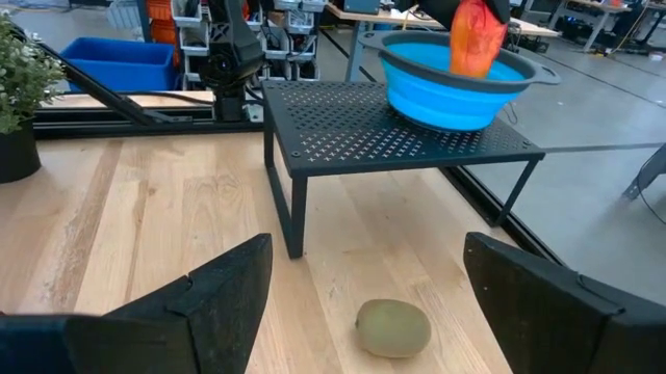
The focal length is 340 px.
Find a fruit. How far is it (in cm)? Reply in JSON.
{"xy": [478, 37], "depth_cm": 37.3}
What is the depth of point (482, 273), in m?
0.095
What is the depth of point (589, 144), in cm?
287.6
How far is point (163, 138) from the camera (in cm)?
56.8
